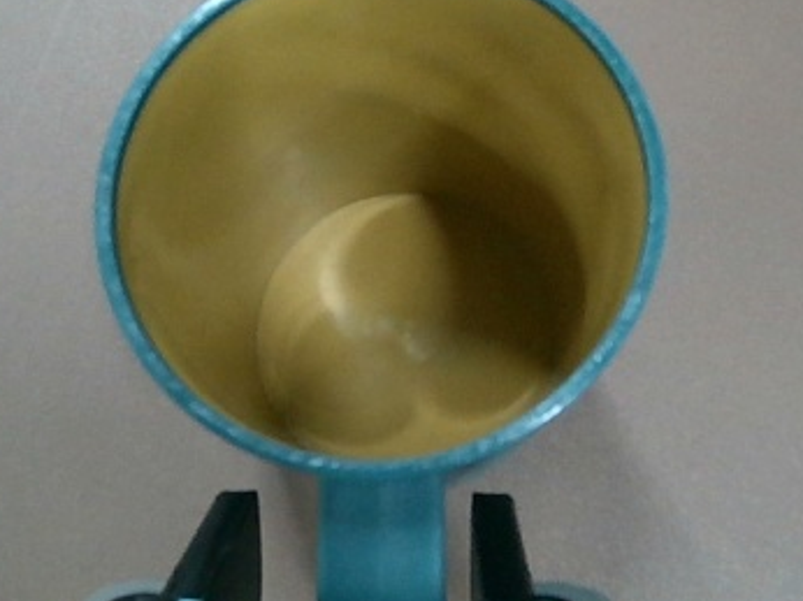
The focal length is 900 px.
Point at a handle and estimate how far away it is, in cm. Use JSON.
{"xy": [381, 527], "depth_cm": 12.0}
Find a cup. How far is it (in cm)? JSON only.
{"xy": [381, 203], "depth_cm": 22.8}
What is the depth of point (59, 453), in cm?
21.3
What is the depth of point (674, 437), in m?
0.210
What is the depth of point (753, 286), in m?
0.222
